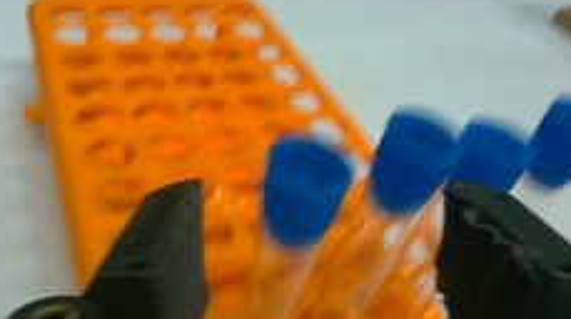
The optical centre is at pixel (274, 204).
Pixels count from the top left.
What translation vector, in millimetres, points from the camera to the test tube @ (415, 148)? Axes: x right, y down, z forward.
(28, -11, 107)
